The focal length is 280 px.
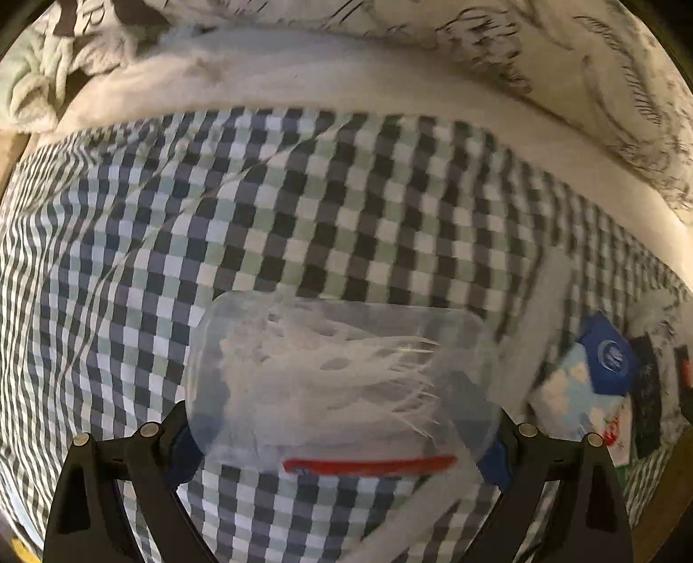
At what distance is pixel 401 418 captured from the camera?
67mm

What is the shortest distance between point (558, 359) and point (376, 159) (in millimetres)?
138

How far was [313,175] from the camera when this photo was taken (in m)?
0.121

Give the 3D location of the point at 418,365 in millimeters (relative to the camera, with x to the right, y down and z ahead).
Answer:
(21, 24, 74)

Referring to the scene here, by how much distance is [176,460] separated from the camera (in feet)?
0.183

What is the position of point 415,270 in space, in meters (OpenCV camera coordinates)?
(0.030, -0.005, 0.119)

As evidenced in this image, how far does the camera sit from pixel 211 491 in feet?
0.309

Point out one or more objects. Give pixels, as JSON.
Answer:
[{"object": "tissue pack", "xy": [589, 384]}]

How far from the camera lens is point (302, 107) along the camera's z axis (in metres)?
0.136

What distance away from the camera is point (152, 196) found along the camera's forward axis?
4.75 inches

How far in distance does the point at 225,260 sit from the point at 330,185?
0.059 m

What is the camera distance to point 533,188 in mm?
130

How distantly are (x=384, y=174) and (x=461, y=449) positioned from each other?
4.60 inches

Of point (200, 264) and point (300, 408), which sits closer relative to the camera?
point (300, 408)

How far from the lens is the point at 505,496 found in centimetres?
4.2

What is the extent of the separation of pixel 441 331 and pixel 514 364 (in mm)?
63
